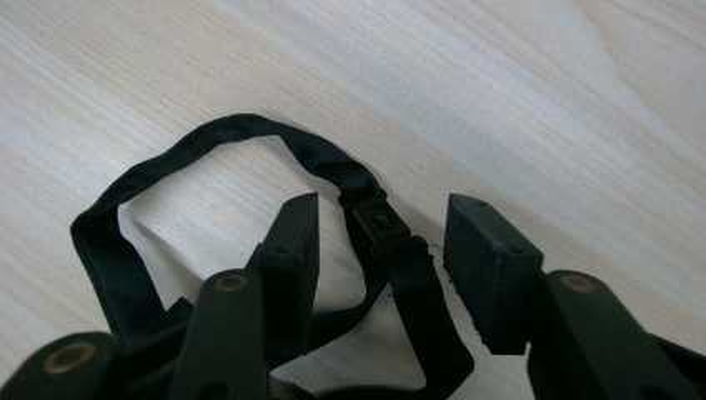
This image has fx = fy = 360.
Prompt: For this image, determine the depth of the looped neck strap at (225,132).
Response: ~0.120 m

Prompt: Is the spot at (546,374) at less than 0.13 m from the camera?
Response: Yes

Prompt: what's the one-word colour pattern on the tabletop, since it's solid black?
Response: Woodgrain

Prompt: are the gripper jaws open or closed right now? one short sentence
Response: The gripper jaws are open.

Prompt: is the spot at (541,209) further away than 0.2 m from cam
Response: No

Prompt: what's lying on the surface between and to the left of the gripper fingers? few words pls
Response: black strap with a buckle

